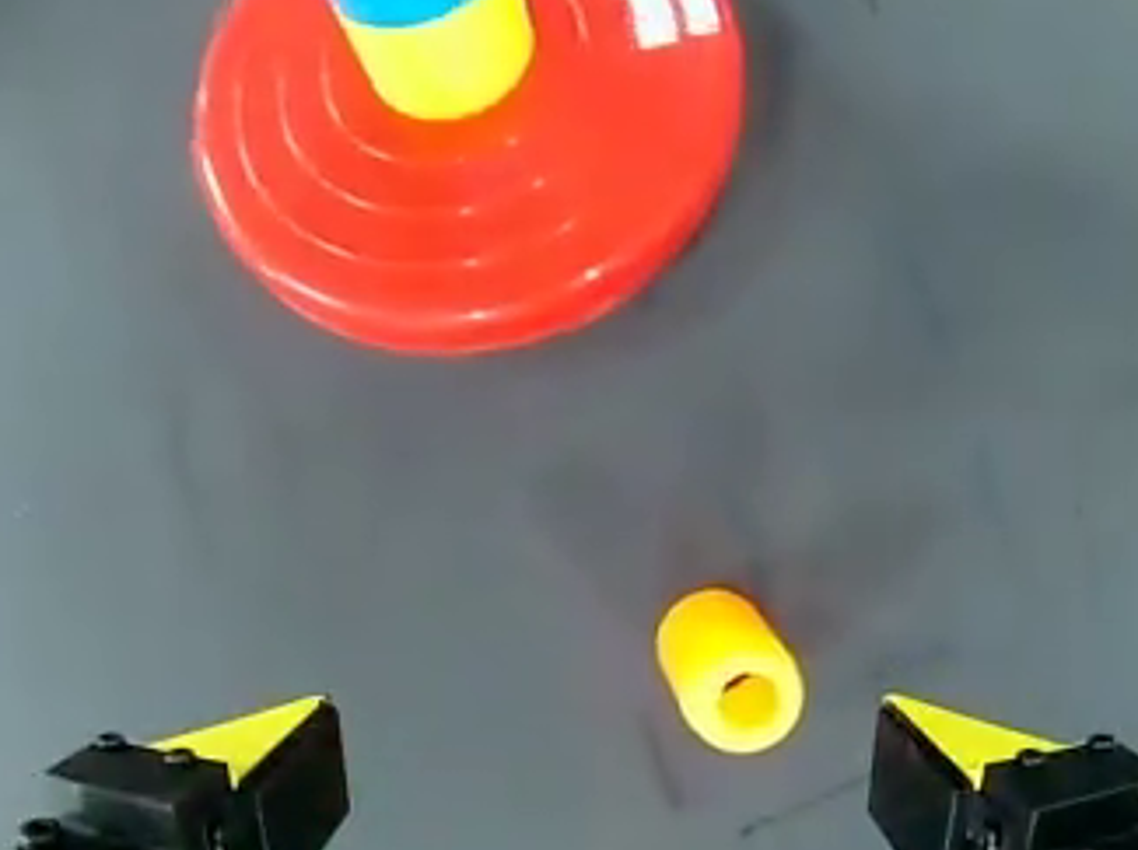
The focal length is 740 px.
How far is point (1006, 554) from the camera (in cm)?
21.3
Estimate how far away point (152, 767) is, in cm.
6.4
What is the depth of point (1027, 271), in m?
0.213
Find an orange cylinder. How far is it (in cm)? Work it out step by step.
Pixel: (733, 673)
Edge pixels: (672, 699), (782, 644)
Size in pixels = sqrt((782 - 672)**2 + (699 - 644)**2) = 123 px
Actual size ~ 2.8 cm
Depth = focal length * actual size / size in pixels = 740 * 2.8 / 123 = 16.8 cm
